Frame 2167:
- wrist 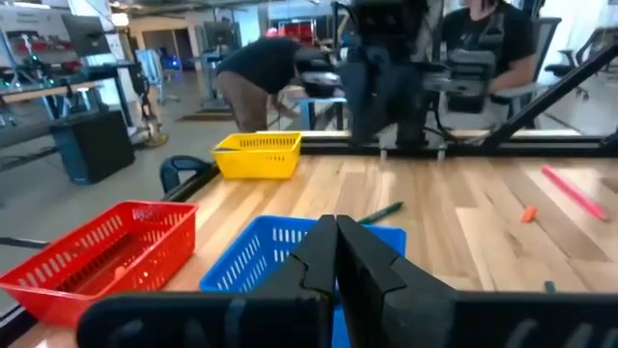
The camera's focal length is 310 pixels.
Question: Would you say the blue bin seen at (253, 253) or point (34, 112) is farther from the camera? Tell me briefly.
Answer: I'd go with point (34, 112).

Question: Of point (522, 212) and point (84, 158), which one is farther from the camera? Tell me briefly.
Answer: Farther: point (84, 158)

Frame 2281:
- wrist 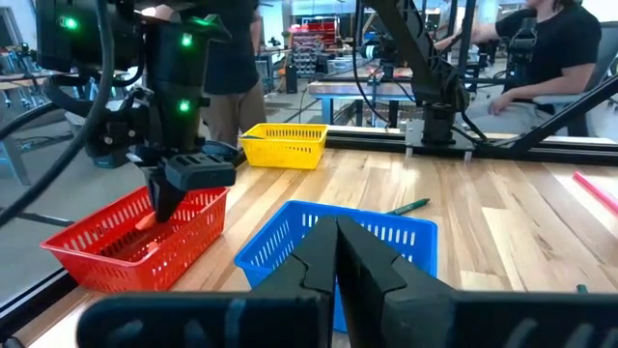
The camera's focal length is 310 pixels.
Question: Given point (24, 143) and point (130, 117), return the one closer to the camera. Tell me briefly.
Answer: The closer one is point (130, 117).

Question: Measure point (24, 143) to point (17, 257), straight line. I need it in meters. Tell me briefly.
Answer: ~1.63 m

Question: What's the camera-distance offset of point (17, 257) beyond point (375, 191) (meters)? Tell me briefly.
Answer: 1.24 m behind.

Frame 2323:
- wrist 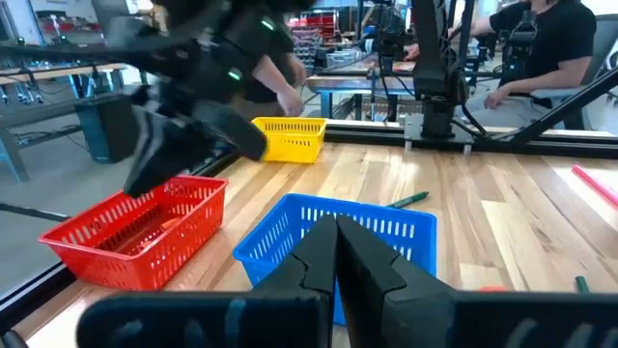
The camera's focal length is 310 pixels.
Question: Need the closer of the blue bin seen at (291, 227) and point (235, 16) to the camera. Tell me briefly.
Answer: The nearer one is point (235, 16).

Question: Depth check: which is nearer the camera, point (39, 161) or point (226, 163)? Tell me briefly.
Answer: Going with point (226, 163).

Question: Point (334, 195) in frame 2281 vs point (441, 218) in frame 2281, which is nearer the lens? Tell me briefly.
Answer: The closer one is point (441, 218) in frame 2281.

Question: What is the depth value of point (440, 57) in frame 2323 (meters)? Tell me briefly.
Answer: Point (440, 57) in frame 2323 sits about 0.51 m away.

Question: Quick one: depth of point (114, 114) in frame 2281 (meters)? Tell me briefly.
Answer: Roughly 0.27 m from the viewpoint.

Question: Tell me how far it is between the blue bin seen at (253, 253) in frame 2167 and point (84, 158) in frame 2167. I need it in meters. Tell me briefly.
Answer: Around 3.10 m, point to point.

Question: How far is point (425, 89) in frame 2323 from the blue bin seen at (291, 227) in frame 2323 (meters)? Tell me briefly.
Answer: roughly 0.39 m

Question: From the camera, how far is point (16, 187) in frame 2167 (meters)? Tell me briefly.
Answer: The depth is 2.84 m.

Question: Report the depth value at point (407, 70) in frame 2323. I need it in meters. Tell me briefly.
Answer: Close to 1.62 m.

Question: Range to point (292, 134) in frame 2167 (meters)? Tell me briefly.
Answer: Around 0.64 m.

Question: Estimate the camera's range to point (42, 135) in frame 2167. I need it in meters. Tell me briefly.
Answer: Looks like 2.81 m.

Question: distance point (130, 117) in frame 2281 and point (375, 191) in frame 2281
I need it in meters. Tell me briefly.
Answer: Close to 0.33 m.

